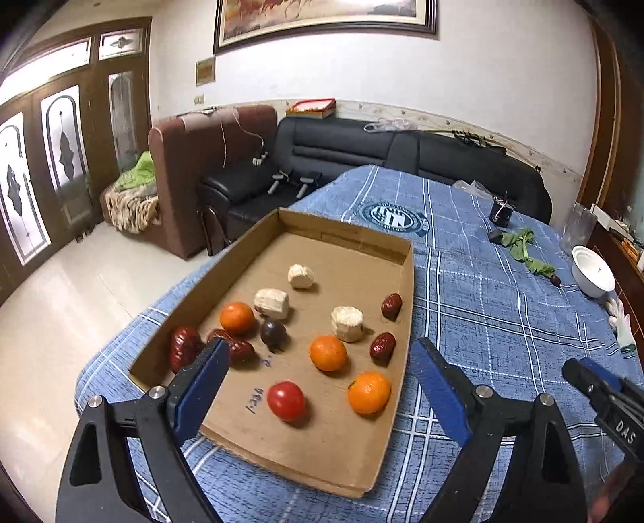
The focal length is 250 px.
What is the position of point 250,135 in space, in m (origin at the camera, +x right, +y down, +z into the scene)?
(-0.474, -0.919, 1.456)

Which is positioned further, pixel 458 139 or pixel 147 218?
pixel 147 218

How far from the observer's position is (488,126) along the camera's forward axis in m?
1.069

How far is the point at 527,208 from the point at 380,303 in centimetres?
134.2

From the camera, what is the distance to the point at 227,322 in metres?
0.214

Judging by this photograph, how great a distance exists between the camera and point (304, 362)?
0.211m

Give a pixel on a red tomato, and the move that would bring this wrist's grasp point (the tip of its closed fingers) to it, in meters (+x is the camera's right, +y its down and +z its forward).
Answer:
(287, 400), offset (-0.024, 0.058, 0.027)

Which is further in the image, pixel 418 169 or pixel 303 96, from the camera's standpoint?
pixel 303 96

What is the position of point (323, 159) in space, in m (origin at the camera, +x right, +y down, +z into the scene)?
(0.014, -0.683, 1.415)

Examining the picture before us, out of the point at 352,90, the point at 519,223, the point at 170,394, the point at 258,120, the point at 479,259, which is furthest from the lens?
the point at 258,120

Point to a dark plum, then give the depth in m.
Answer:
(273,333), 0.210 m

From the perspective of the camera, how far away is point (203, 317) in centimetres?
23.9

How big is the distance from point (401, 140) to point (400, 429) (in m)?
1.402

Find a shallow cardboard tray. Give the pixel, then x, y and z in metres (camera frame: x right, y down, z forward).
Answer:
(405, 306), at (0.089, 0.038, 0.248)

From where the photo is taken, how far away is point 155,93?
198.1 cm

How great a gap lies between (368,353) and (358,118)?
166.4 cm

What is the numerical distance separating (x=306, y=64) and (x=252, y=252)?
5.905 feet

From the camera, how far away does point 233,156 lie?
4.669 feet

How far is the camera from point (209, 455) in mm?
130

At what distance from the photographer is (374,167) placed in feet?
2.199
